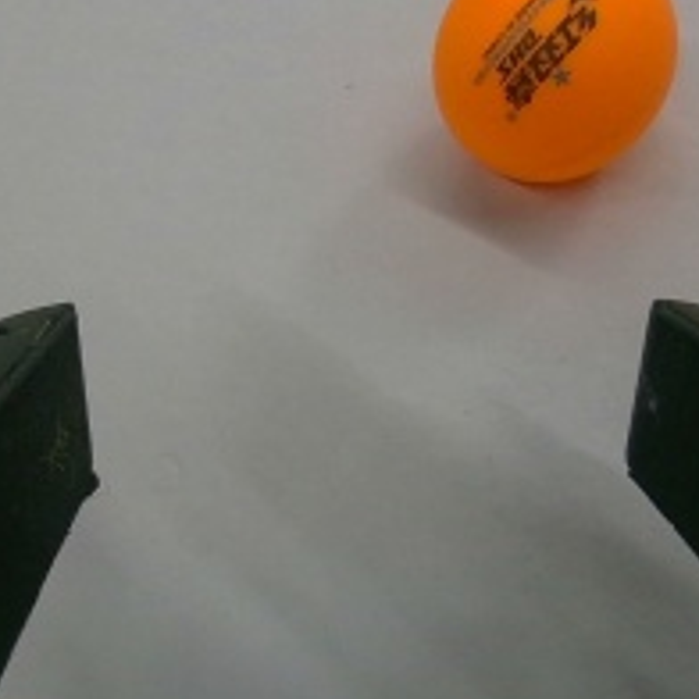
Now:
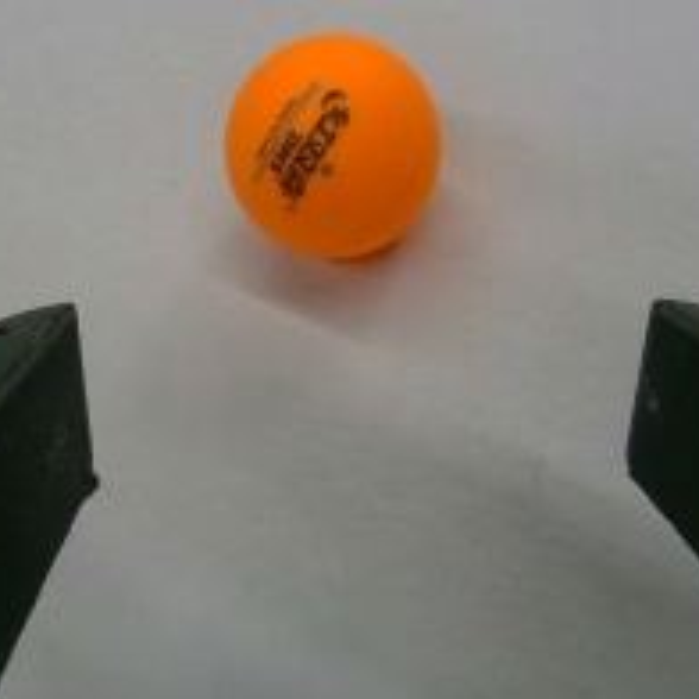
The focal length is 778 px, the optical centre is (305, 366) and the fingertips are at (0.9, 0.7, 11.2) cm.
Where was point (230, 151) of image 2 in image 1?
[442, 46]
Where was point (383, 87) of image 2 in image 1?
out of view
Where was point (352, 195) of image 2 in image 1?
[573, 111]
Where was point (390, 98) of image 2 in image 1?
[633, 8]
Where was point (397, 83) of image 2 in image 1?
out of view
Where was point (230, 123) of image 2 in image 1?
[450, 13]
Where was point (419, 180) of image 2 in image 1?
[644, 105]
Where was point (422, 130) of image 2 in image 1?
[659, 49]
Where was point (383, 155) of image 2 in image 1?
[615, 71]
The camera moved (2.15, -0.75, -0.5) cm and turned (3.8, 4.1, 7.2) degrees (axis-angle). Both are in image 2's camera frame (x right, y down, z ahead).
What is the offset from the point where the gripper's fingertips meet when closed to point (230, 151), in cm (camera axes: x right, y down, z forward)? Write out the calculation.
Same point in image 1: (442, 46)
Lens distortion: small
Corrected for the turn = (442, 46) rotated by (-3.8, -4.1, -7.2) degrees = (346, 96)
Parallax in x = 346 - 230 = 116 px
Pixels from centre = 346 - 305 = 41 px
Depth = (focal length * move right - pixels from centre * move ahead) / parallax = (778 * 2.15 - 41 * (-0.5)) / 116 = (1672.7 - (-20.5)) / 116 = 1693.2 / 116 = 14.6 cm
Right of the camera = (x - centre x) * depth / focal length = (230 - 305) * 14.6 / 778 = -1.4 cm
Down from the camera = (y - centre y) * depth / focal length = (151 - 366) * 14.6 / 778 = -4.0 cm
Offset = (right, down, depth) - fingertips = (-1.4, -4.0, 14.6) - (0.9, 0.7, 11.2) = (-2.3, -4.7, 3.4) cm
Between the fingers? no
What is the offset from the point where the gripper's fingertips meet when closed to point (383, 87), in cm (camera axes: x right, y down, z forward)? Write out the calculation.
Same point in image 1: out of view, so can't triangulate
Depth by eye ≈ 12.8 cm
Right of the camera = (x - centre x) * depth / focal length = (383 - 305) * 12.8 / 778 = 1.3 cm
Down from the camera = (y - centre y) * depth / focal length = (87 - 366) * 12.8 / 778 = -4.6 cm
Offset = (right, down, depth) - fingertips = (1.3, -4.6, 12.8) - (0.9, 0.7, 11.2) = (0.4, -5.3, 1.6) cm
Between the fingers? no
